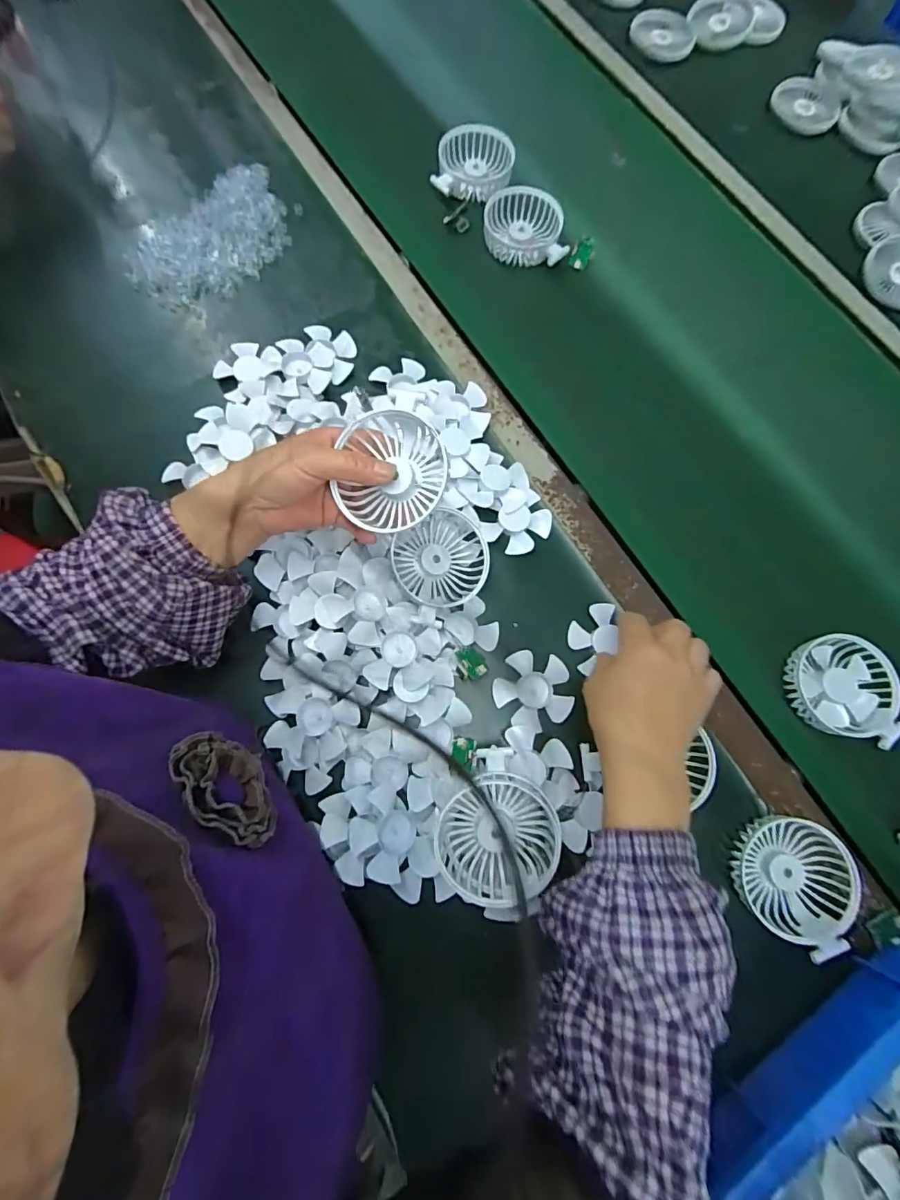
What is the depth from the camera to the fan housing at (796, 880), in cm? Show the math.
Edge pixels: (812, 821), (813, 963)
Real span across the view ≈ 11.5 cm
Apparent span = √((813 − 812)² + (963 − 821)²) = 142 px
Focal length ≈ 490 px
Distance = focal length × real span / apparent span = 490 × 11.5 / 142 = 39.7 cm
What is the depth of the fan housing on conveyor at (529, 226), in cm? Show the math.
Edge pixels: (482, 225), (564, 225)
Real span across the view ≈ 9.6 cm
Apparent span = 564 − 482 = 82 px
Distance = focal length × real span / apparent span = 490 × 9.6 / 82 = 57.4 cm
